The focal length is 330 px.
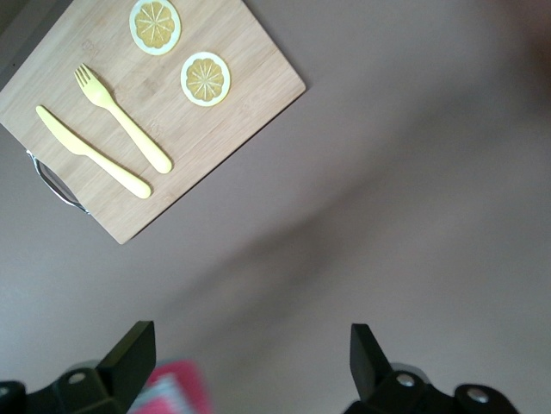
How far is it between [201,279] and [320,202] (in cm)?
20.7

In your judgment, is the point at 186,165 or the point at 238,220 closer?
the point at 186,165

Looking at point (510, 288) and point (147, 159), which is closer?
point (147, 159)

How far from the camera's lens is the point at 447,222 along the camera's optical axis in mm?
429

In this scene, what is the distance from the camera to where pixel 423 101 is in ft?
1.264

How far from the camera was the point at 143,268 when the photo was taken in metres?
0.489

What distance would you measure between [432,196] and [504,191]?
0.286 ft

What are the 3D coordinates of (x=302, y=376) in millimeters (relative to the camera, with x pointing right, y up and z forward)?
(40, -267, 528)

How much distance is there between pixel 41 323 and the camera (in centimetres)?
54.0

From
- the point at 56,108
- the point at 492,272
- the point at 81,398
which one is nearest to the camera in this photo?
the point at 81,398

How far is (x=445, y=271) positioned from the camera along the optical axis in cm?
45.1

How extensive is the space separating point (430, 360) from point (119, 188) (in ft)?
1.684

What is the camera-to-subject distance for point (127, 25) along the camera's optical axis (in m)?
0.375

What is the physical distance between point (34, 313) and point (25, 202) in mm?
192

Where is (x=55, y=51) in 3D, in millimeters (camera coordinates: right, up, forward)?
(-263, 186, 390)

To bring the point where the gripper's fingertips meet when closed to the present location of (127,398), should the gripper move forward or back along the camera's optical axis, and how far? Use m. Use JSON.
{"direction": "back", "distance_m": 0.042}

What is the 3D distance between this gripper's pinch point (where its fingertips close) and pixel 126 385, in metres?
0.062

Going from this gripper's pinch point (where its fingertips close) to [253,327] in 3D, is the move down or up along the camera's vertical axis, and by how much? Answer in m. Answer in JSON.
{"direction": "down", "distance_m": 0.121}

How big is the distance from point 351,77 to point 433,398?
0.354m

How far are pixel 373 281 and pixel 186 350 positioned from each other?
0.313 meters

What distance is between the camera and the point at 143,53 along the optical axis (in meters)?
0.382

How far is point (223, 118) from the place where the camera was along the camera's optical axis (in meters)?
0.399

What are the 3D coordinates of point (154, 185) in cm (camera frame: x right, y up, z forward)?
(-16.1, 2.9, 43.4)

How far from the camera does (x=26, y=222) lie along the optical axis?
0.482 metres

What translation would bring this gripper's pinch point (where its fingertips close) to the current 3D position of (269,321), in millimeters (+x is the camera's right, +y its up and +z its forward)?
(-1, -109, 336)

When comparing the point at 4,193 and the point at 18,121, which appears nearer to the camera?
the point at 18,121

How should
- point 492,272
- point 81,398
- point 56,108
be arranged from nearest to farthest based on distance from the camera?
point 81,398 < point 56,108 < point 492,272
